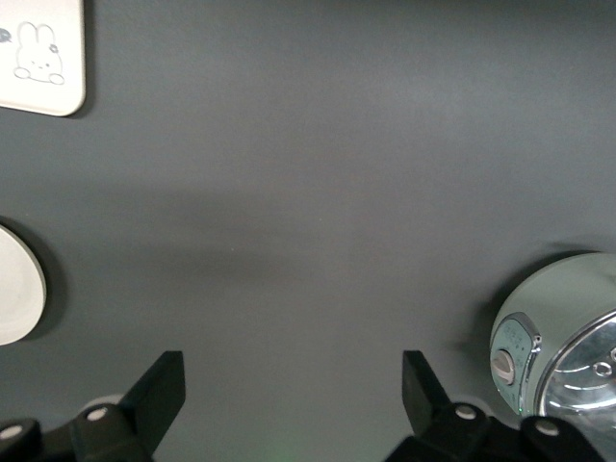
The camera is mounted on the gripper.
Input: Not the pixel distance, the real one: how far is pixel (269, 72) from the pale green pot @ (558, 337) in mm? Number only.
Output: 428
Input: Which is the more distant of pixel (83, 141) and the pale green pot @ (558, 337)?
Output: pixel (83, 141)
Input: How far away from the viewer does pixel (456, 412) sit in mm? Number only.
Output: 105
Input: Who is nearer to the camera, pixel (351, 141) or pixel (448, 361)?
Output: pixel (351, 141)
